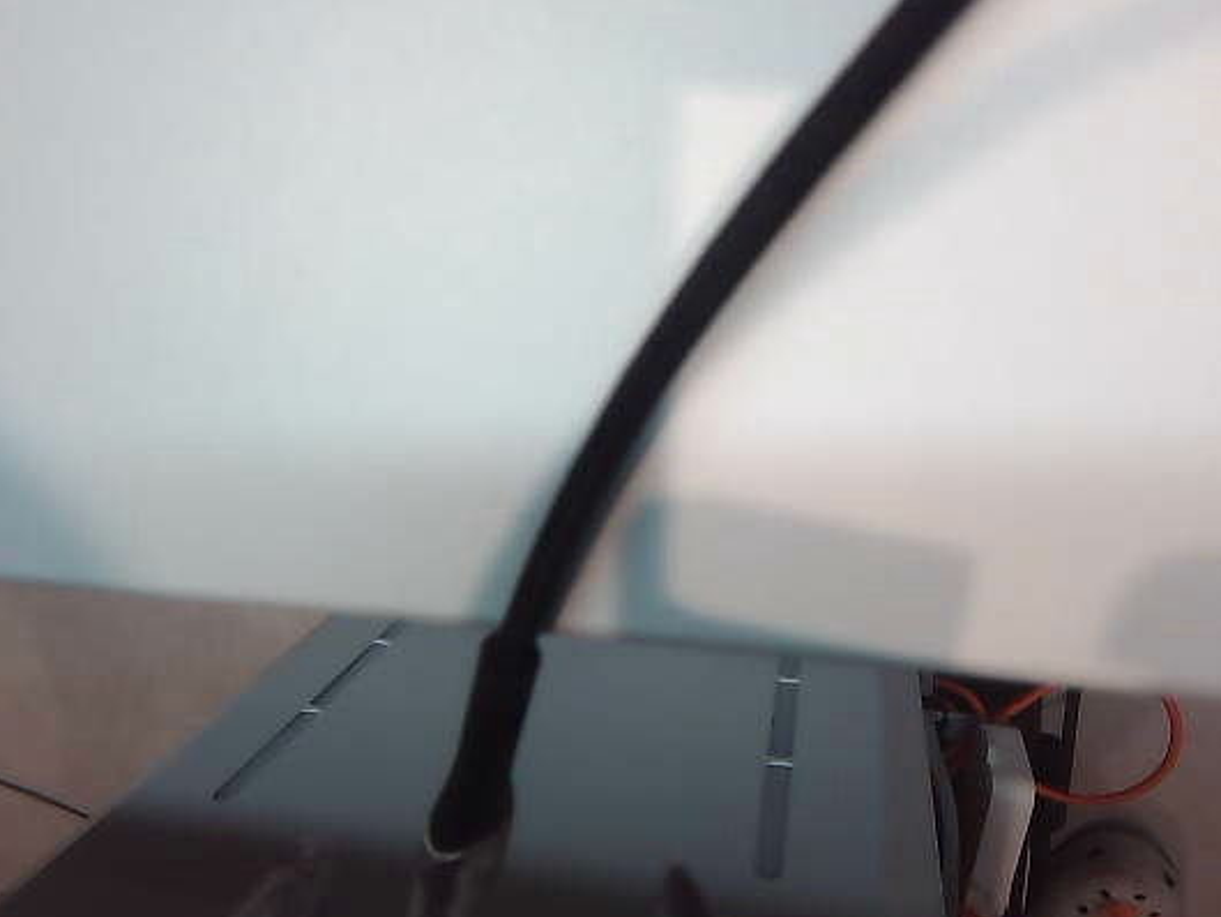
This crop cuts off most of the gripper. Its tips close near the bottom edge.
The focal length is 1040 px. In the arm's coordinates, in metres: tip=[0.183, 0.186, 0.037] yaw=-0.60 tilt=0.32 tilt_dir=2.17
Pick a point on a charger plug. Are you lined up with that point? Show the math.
Charger plug: at (448, 860)
Going straight down, the gripper lands at: (519, 814)
Error right in the picture ≈ -0.007 m
Error up in the picture ≈ -0.007 m
Picture right, in the arm's axes = (cos(yaw), sin(yaw)) = (cos(-0.60), sin(-0.60)) = (0.825, -0.565)
Picture up, in the arm's axes = (-sin(yaw), cos(yaw)) = (0.565, 0.825)
Move = error right * picture right + error up * picture up = -0.007 * (0.825, -0.565) + (-0.007) * (0.565, 0.825) = (-0.010, -0.002) m
New position = tip + move = (0.183, 0.186) + (-0.010, -0.002) = (0.173, 0.184) m
Distance to move = sqrt((-0.010)^2 + (-0.002)^2) = 0.010 m
Lined up (within 0.02 m)? 0.010 < 0.02, so yes
